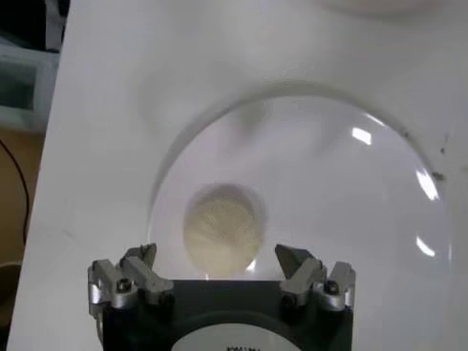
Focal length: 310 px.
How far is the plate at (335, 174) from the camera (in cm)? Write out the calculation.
True size ≈ 31.3 cm
Edge pixels: (174, 158), (449, 262)
Size in the image = √((449 − 174)² + (262 − 158)²) = 294 px
Depth = focal length × true size / size in the image = 310 × 31.3 / 294 = 33.0 cm
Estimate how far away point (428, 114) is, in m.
0.352
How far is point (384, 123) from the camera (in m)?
0.327
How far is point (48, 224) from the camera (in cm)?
35.2
